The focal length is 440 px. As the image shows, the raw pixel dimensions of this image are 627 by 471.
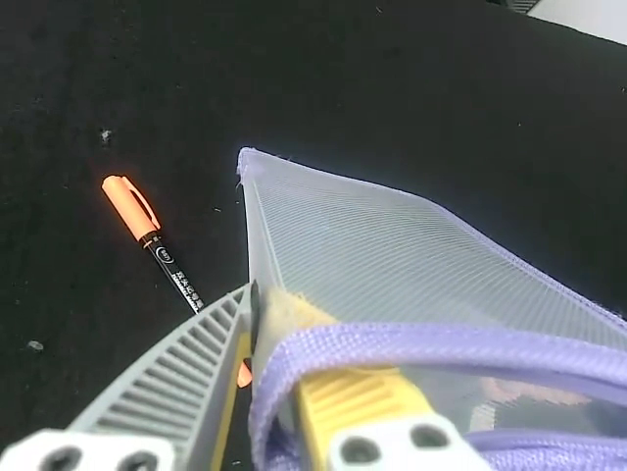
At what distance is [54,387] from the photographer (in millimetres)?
230

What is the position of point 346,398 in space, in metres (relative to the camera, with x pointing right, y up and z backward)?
(0.009, -0.034, -0.088)

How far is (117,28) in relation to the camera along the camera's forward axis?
0.975ft

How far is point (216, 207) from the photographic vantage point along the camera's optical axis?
277mm

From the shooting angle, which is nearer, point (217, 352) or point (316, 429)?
point (316, 429)

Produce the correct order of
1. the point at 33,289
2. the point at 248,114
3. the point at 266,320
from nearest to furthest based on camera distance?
the point at 266,320, the point at 33,289, the point at 248,114

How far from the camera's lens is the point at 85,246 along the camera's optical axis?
0.253 metres

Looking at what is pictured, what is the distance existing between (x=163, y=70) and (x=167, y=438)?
0.877 feet

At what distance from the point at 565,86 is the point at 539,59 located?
31mm

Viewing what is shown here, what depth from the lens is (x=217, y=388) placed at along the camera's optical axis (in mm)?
95

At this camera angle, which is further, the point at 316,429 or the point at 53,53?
the point at 53,53

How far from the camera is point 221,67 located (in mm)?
306

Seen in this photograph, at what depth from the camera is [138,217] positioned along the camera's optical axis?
0.263 m

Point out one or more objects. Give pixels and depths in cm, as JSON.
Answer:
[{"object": "orange-capped marker", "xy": [132, 208], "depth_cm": 26.3}]

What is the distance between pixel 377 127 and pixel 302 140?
0.190 feet

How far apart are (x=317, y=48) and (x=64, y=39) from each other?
170 millimetres

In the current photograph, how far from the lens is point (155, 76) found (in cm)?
29.3

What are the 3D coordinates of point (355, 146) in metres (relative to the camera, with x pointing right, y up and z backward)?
(0.037, 0.058, -0.311)
